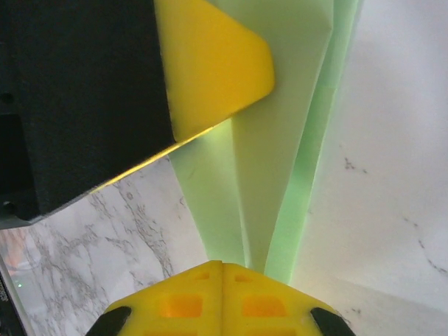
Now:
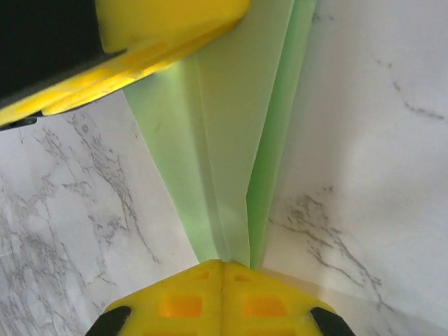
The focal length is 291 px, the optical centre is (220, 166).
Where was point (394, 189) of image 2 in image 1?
[415, 326]
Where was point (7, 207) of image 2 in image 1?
[50, 241]
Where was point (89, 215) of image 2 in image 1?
[130, 271]
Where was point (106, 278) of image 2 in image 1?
hidden
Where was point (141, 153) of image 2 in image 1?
[183, 232]
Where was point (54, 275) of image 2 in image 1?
[93, 313]
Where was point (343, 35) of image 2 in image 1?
[372, 187]
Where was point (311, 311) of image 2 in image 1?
on the gripper
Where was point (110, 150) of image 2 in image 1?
[154, 221]
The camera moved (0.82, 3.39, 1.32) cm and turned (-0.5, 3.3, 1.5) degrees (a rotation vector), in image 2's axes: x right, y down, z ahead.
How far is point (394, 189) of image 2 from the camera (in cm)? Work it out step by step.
Same point in image 1: (415, 326)
Lens distortion: small
Corrected for the turn = (415, 326) rotated by (0.5, -3.3, -1.5) degrees = (395, 312)
Disparity in y = 312 - 189 = 123 px
Pixels from centre = 312 - 166 = 146 px
Depth = (focal length · move down - pixels from centre · move ahead) / disparity = (291 · 3.39 - 146 · 1.32) / 123 = (986.49 - 192.72) / 123 = 793.77 / 123 = 6.5 cm
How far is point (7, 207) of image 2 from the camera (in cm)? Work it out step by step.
Same point in image 1: (50, 241)
Lens distortion: small
Corrected for the turn = (50, 241) rotated by (0.5, -3.3, -1.5) degrees = (29, 246)
Disparity in y = 246 - 207 = 39 px
Pixels from centre = 246 - 166 = 80 px
Depth = (focal length · move down - pixels from centre · move ahead) / disparity = (291 · 3.39 - 80 · 1.32) / 39 = (986.49 - 105.6) / 39 = 880.89 / 39 = 22.6 cm
